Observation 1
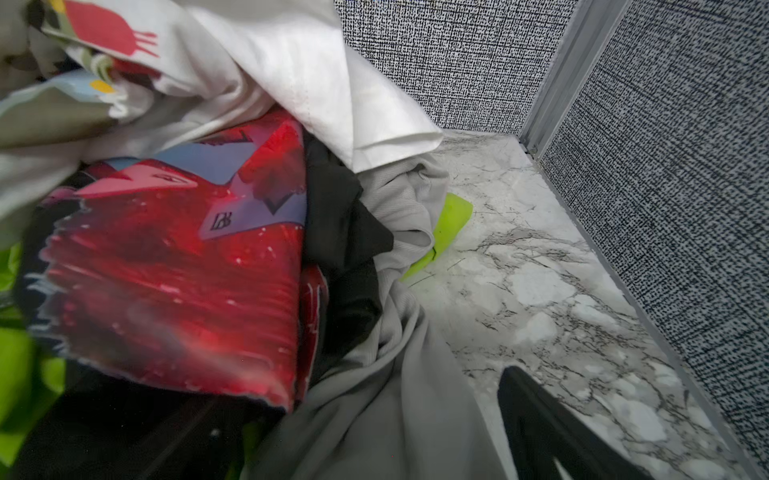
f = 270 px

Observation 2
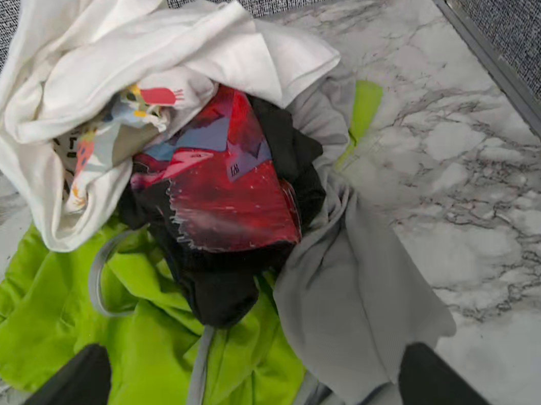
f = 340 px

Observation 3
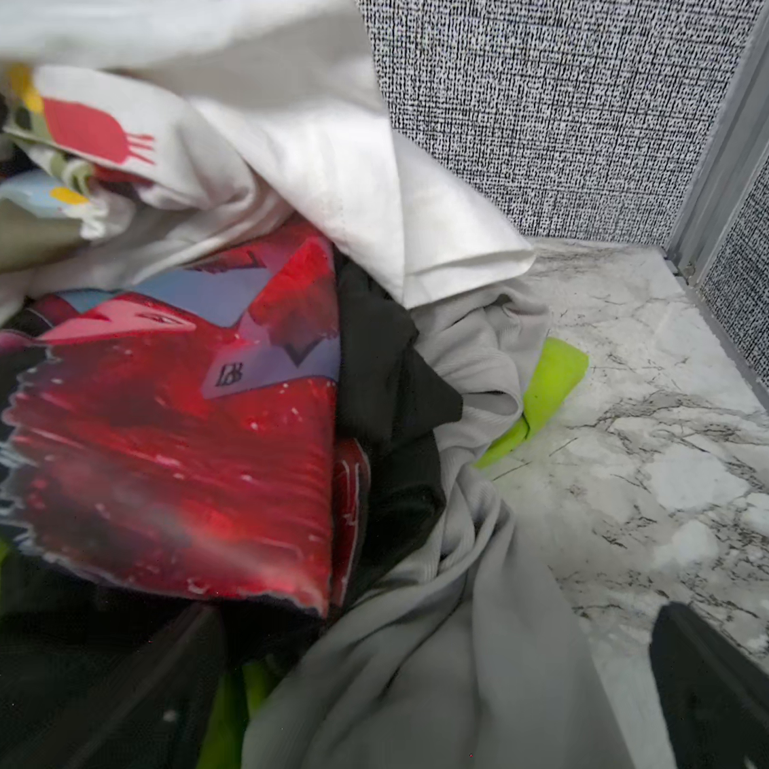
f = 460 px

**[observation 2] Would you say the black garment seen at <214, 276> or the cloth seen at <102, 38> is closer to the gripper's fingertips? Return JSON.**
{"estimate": "black garment"}

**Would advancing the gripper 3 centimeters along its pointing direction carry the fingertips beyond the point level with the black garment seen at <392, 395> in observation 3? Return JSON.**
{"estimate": false}

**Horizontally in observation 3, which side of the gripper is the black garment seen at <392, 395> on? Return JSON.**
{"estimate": "left"}

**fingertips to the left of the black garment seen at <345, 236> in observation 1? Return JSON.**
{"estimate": false}

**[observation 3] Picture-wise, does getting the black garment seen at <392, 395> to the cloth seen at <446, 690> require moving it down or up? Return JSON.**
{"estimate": "down"}

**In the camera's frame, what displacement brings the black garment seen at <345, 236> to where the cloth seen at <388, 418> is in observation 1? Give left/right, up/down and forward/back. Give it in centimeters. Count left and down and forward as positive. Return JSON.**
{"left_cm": -1.8, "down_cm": 6.4, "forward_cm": -1.5}

